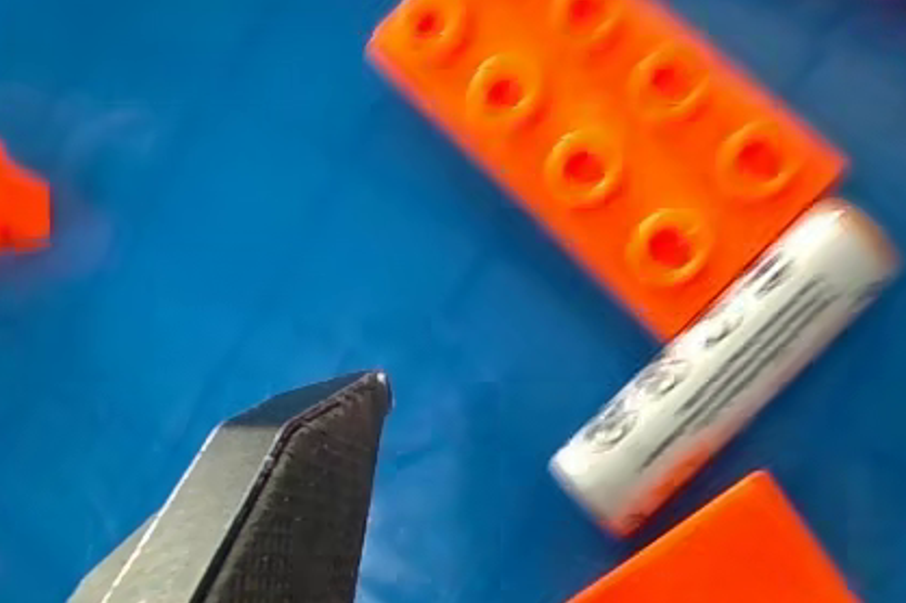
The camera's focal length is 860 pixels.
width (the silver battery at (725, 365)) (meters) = 0.014
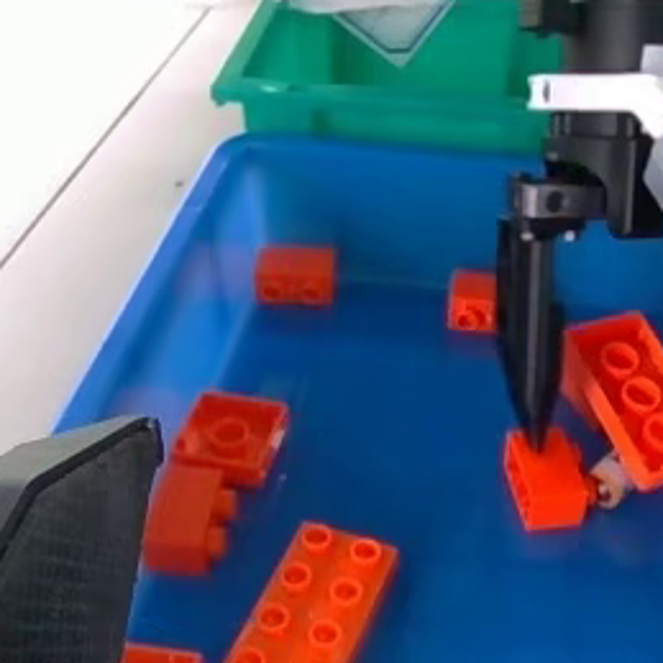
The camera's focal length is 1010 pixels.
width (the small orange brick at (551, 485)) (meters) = 0.025
